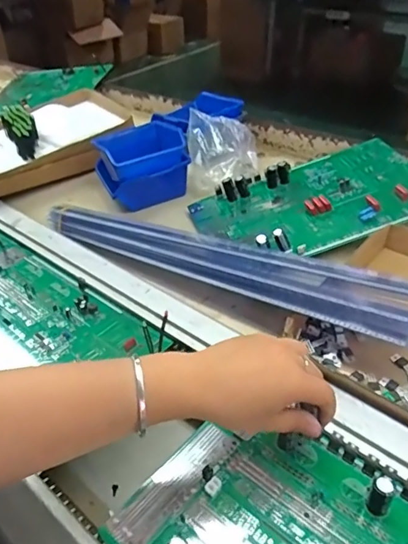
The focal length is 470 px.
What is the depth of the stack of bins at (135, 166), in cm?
74.7
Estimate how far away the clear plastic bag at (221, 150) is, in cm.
73.8
